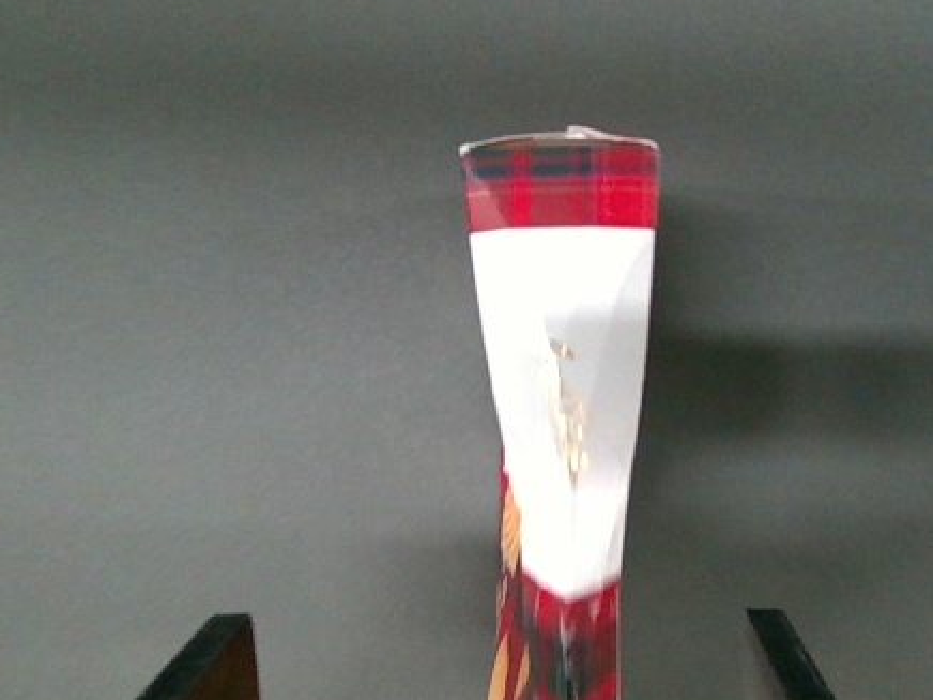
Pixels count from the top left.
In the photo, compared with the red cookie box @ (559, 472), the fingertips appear lower.
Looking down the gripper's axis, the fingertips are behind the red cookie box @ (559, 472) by 1.0 cm.
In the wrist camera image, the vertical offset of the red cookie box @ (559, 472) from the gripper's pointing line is 2.7 cm up.
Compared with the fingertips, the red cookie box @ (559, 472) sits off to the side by 1.3 cm to the right.
